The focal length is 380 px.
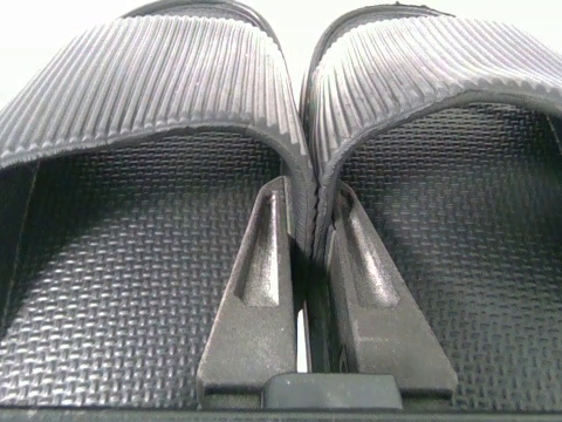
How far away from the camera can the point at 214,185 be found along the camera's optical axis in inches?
6.75

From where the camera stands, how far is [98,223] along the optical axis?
165 mm

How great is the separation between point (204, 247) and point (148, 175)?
0.043 meters

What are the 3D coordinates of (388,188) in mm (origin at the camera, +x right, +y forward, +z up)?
(45, 162, 10)

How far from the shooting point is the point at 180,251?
0.160 metres

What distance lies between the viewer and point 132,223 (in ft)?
0.543

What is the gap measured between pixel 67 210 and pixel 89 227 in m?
0.013

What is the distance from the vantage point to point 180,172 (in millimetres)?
168

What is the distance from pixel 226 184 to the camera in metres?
0.171

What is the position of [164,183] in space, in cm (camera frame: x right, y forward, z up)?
(-5.2, 17.1, 1.2)

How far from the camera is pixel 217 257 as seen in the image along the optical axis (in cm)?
15.8

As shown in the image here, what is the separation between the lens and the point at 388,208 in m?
0.166
